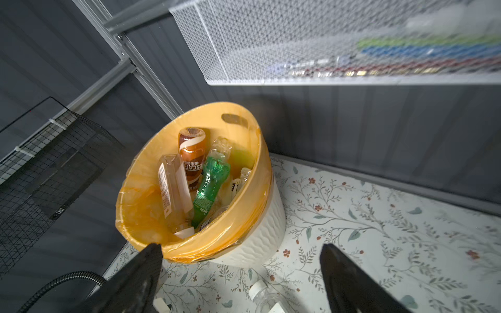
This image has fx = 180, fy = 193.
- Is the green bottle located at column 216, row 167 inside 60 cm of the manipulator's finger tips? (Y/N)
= Y
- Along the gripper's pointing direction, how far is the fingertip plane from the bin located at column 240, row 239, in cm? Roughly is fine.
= 11
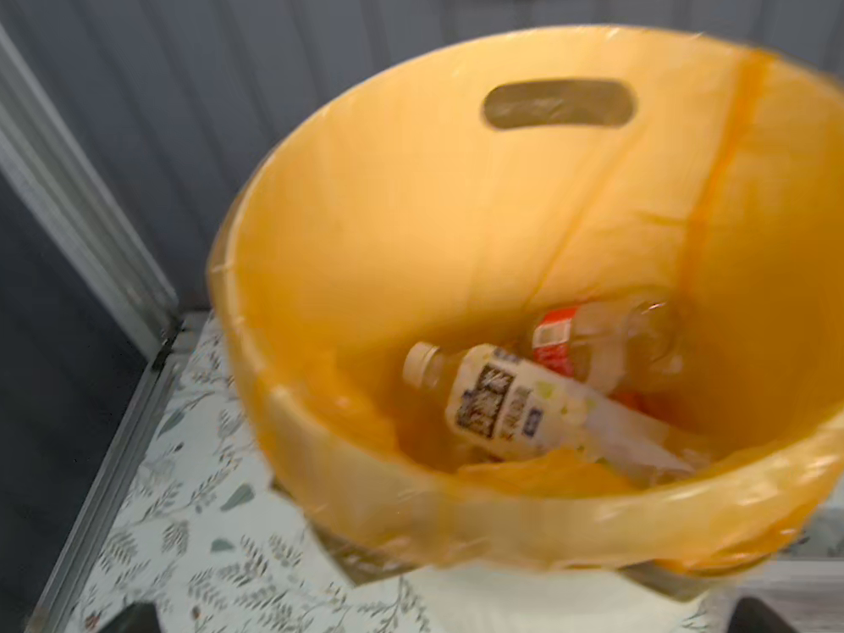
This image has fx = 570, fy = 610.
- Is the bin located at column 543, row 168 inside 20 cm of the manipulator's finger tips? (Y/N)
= N
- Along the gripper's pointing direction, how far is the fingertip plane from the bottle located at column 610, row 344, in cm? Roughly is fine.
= 27
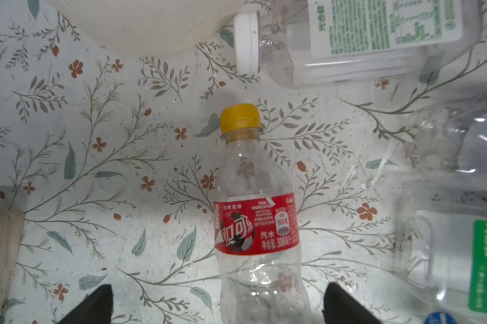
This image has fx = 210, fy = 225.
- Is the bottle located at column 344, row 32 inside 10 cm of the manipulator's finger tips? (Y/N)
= N
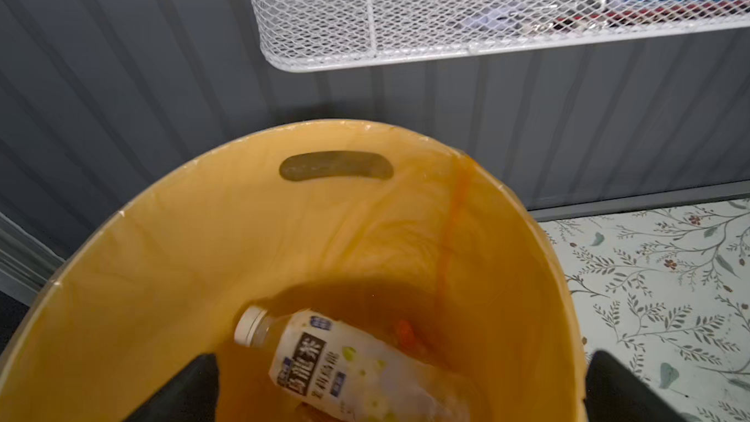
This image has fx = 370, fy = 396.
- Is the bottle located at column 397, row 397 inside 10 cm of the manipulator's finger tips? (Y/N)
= N
